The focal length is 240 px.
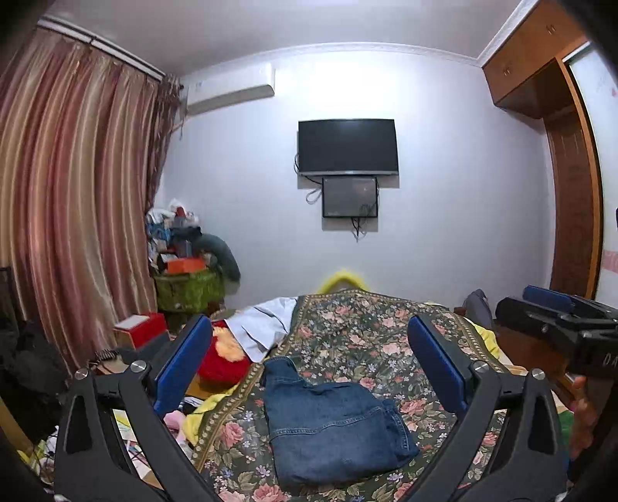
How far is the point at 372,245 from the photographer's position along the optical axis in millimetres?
1741

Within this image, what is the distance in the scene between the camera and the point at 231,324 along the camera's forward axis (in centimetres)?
78.6

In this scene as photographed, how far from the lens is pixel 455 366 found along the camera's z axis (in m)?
0.067

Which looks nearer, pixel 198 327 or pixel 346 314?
pixel 198 327

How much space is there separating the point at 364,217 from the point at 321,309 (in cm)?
89.5

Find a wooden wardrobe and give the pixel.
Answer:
[572, 193]

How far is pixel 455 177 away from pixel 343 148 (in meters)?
0.927

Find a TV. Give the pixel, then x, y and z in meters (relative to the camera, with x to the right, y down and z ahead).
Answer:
(348, 147), at (0.285, -0.742, 1.619)

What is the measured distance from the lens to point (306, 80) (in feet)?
5.407

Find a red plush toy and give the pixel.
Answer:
[222, 359]

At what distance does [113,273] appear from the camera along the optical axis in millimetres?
1282

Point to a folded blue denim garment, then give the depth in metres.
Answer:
[332,421], 0.377 metres

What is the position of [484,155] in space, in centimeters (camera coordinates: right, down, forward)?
(148.5, -78.6, 148.6)

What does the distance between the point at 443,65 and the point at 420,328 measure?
248.4 centimetres

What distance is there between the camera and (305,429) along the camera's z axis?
0.356 meters

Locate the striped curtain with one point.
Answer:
(77, 216)

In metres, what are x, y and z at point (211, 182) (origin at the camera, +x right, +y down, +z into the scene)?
(-0.838, -0.567, 1.866)

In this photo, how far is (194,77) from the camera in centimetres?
174.0

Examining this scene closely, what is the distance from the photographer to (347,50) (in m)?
1.551

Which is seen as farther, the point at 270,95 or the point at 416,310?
the point at 270,95

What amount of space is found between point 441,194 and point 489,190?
0.496 meters

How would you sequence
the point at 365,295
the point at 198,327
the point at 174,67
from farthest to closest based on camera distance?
the point at 174,67
the point at 365,295
the point at 198,327

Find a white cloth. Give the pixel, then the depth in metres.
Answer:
(267, 321), 0.905 metres
